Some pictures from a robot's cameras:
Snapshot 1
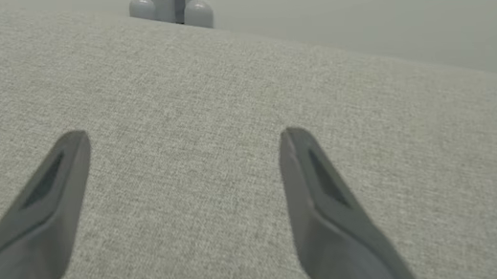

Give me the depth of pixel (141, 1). 23.9 inches
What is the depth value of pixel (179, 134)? 8.5 inches
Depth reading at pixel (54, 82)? 9.5 inches
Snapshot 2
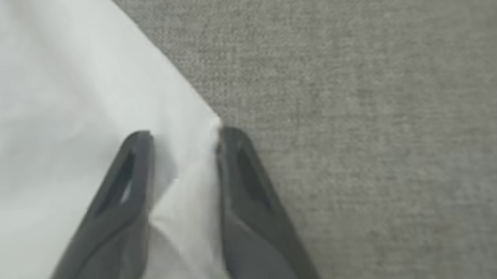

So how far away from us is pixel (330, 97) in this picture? 3.6 inches
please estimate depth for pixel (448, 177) 3.4 inches
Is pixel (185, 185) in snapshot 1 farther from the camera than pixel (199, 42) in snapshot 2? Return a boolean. True
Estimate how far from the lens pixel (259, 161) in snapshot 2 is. 3.4 inches
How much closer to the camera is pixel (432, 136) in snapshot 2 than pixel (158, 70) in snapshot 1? 6.8 inches
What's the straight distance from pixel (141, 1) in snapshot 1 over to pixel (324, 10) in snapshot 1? 9.3 inches
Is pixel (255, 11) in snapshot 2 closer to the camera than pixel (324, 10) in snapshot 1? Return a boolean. True
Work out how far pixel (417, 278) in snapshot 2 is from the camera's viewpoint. 3.2 inches
